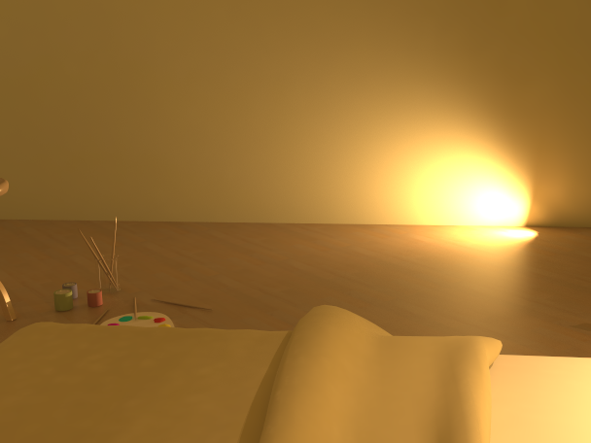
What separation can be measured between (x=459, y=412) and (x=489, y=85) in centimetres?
332

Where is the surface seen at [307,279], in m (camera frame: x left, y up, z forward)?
(-0.06, -0.26, 3.92)

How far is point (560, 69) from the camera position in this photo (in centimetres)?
450

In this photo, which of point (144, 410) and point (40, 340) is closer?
point (144, 410)

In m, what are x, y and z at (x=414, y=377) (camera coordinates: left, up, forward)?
(-0.25, -0.32, 1.81)

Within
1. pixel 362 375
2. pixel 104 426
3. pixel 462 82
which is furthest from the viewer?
pixel 462 82

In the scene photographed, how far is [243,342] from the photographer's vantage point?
6.64ft

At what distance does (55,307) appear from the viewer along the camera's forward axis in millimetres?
3608

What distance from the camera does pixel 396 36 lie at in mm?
4622

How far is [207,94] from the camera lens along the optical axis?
4.90 meters

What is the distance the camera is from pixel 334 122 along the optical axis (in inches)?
189

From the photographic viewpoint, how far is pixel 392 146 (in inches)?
188

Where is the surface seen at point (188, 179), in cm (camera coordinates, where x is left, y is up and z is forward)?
(62, 25, 504)

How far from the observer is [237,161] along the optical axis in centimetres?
496

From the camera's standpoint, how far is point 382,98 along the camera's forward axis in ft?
15.5

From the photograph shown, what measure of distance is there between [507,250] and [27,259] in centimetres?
240

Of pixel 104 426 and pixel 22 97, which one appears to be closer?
pixel 104 426

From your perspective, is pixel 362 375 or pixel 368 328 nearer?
pixel 362 375

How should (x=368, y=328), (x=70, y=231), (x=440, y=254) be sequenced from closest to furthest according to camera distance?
(x=368, y=328), (x=440, y=254), (x=70, y=231)

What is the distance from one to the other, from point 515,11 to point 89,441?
3.60 m

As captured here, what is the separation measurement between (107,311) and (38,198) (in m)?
1.90

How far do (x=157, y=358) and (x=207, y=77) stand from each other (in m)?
3.13

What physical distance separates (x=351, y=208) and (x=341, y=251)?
0.58 meters
